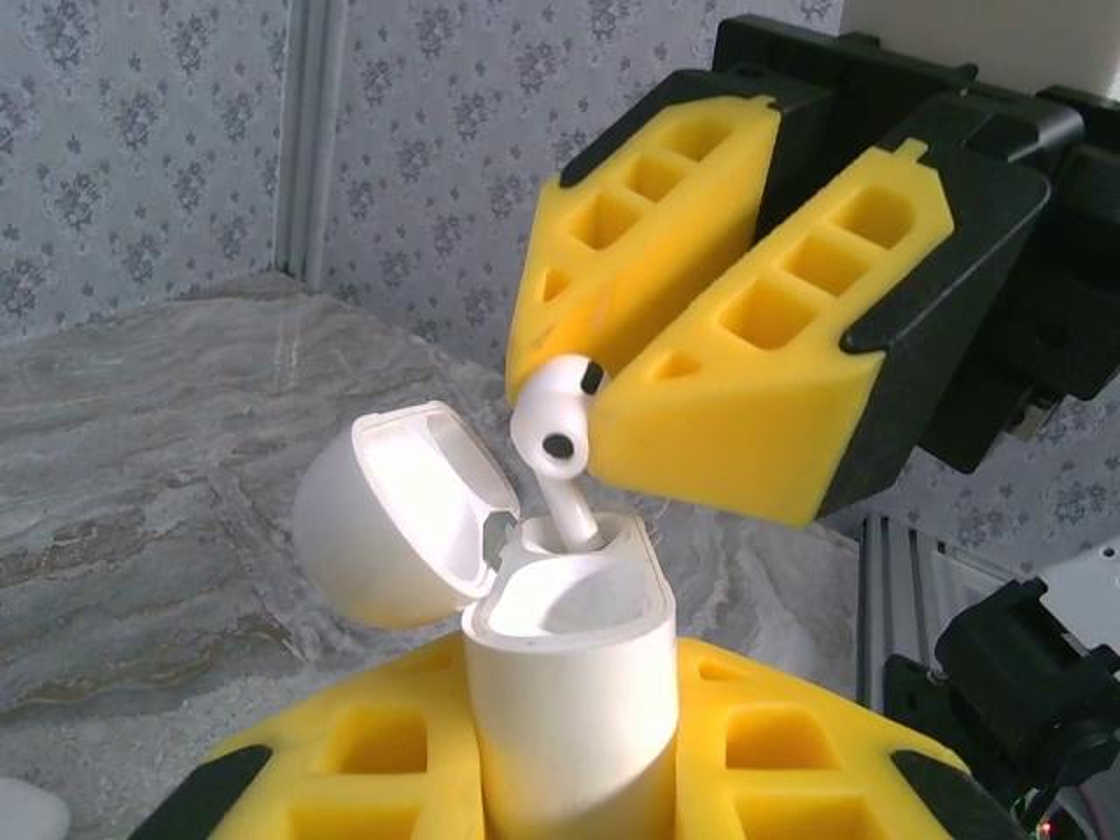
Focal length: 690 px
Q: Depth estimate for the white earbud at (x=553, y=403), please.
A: approx. 9.6 cm
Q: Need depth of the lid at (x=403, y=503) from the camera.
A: approx. 6.2 cm
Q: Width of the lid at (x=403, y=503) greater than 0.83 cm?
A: yep
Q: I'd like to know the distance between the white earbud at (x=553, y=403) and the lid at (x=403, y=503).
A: approx. 3.7 cm
